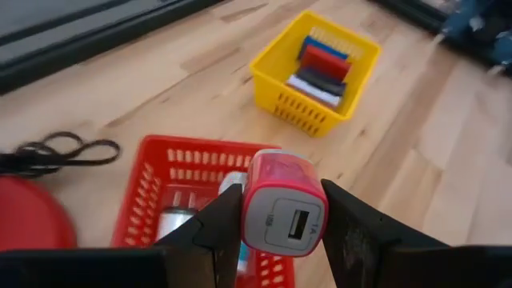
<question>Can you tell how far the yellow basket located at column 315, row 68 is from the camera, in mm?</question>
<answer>Close to 338mm.</answer>
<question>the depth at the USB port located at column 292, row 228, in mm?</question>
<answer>Close to 87mm.</answer>
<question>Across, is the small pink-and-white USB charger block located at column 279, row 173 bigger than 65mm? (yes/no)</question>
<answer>No</answer>
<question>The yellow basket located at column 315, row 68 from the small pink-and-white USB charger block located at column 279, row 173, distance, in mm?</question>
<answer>About 281mm, straight-line.</answer>
